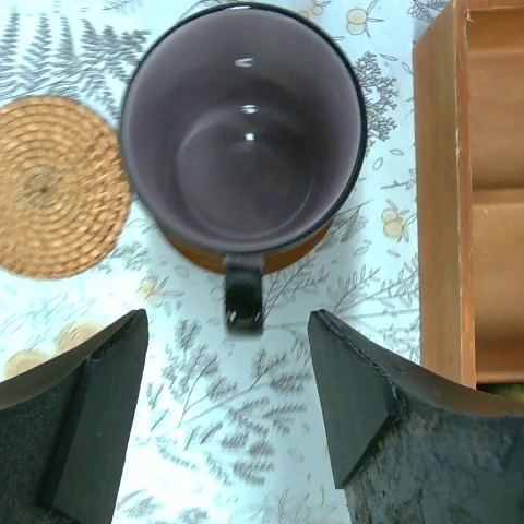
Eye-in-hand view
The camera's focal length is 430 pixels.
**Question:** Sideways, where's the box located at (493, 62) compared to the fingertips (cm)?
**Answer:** About 14.5 centimeters to the right.

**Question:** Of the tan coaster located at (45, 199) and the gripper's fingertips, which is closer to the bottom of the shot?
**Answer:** The gripper's fingertips are nearer the bottom of the shot than the tan coaster located at (45, 199).

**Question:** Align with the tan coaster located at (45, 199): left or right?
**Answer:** Should be left.

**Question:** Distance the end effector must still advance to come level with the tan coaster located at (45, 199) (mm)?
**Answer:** 107 millimeters along the approach axis.

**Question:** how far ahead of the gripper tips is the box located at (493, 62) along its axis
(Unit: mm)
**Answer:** The box located at (493, 62): 153 millimeters.

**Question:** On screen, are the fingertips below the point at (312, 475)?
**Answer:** No.

